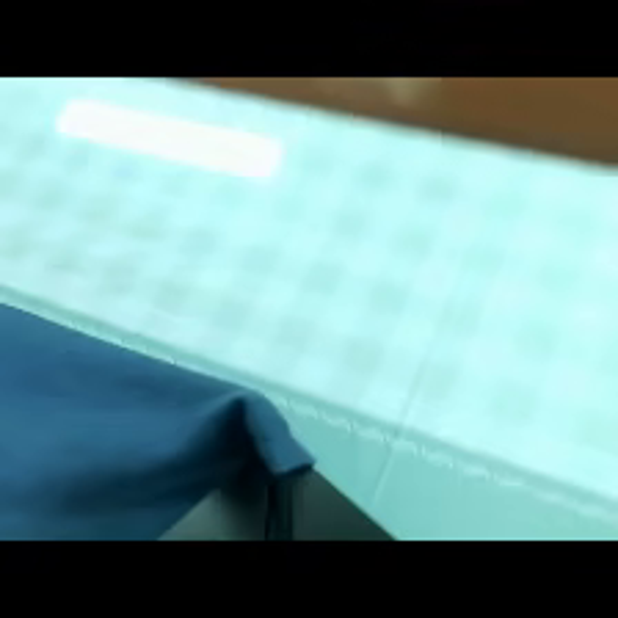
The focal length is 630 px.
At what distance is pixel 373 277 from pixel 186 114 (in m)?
0.351

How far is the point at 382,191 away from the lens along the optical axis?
74.5 centimetres

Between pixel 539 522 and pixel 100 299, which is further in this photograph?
pixel 100 299

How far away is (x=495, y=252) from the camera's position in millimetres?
685

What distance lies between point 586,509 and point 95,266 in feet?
1.937

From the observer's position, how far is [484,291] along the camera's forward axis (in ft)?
2.195

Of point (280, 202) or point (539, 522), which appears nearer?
point (539, 522)

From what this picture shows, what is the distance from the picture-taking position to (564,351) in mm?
624

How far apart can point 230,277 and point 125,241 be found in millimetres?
150

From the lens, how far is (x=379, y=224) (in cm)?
72.7

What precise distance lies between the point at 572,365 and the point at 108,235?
54.8cm

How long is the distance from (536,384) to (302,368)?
232 millimetres

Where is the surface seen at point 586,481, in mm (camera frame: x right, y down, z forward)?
(286, 124, 572)

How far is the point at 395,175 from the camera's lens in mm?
750

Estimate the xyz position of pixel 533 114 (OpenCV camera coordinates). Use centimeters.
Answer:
(30.5, -26.3, 72.9)

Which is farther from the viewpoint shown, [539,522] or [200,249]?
[200,249]

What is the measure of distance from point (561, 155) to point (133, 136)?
529 mm

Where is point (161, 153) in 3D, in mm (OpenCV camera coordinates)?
(-140, -250, 830)

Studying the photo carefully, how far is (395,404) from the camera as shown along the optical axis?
2.082ft

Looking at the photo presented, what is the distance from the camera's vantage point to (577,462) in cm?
58.0

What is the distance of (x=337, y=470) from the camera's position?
0.619 meters
